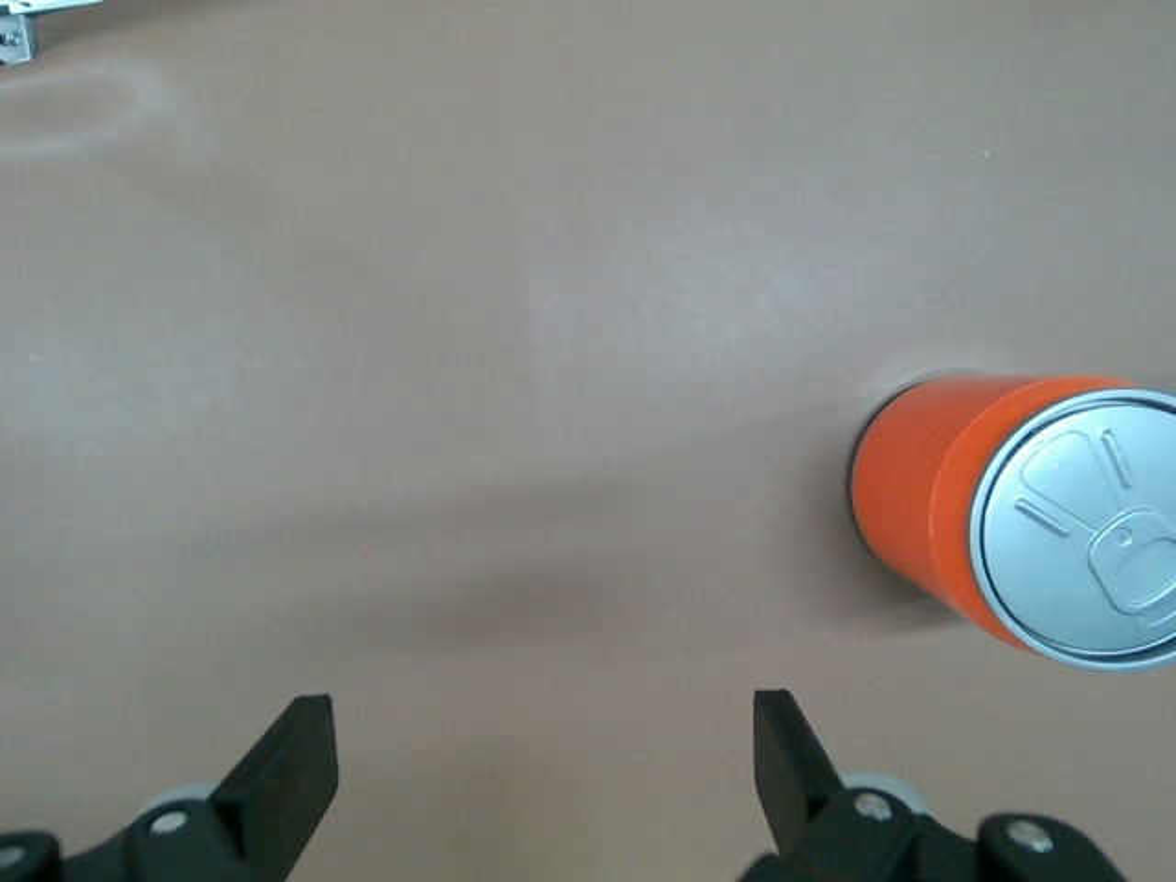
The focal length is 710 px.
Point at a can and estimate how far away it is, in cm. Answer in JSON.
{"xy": [1018, 495], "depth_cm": 41.0}
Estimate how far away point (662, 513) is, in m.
0.626
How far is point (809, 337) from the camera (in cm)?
60.3
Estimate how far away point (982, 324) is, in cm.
59.3
